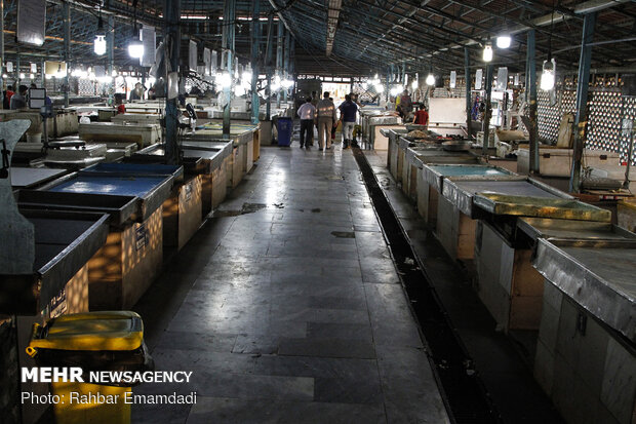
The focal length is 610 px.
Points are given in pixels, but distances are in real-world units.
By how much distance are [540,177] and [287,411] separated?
323 inches

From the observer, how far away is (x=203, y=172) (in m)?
8.89

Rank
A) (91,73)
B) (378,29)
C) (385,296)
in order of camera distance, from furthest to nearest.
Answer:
(91,73) > (378,29) > (385,296)

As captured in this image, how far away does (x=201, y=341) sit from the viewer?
537 cm

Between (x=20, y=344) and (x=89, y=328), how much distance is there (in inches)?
32.6

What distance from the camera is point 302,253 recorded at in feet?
27.3

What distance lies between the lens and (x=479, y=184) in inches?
285

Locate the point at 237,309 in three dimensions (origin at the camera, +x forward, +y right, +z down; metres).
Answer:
(6.17, -0.81, 0.99)

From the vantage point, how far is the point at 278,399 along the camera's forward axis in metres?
4.39

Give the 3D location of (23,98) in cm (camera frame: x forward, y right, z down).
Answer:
(1728, -835, -322)

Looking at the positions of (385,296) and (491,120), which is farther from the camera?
(491,120)

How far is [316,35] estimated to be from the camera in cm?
2858

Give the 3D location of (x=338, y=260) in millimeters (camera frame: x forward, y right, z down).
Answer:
(8055, 264, 636)

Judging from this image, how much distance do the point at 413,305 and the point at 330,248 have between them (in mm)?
2143

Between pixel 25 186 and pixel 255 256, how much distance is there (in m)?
3.16

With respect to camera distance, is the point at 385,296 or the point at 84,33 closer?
the point at 385,296

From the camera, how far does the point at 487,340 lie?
18.8 feet

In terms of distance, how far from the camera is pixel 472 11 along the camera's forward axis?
15.0 meters

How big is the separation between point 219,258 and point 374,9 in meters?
12.0

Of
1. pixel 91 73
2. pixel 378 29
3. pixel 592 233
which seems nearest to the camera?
pixel 592 233

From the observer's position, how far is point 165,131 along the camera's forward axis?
28.9 feet

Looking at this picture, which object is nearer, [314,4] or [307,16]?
[314,4]

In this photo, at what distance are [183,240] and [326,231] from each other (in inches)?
90.8
